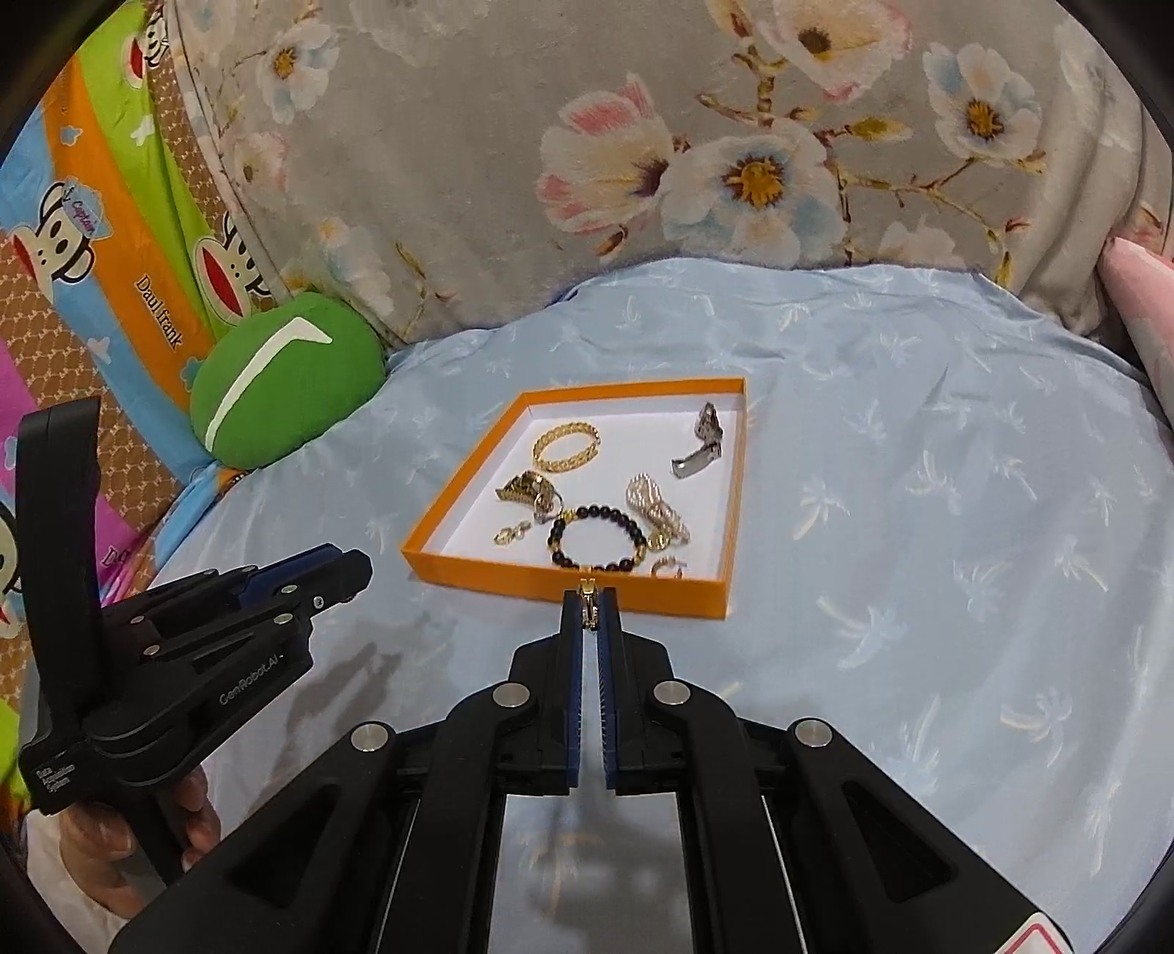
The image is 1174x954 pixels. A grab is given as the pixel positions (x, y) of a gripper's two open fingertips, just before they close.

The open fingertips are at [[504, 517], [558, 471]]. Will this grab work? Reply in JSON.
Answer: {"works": true}

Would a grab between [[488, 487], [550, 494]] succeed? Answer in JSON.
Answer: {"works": false, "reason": "slips"}

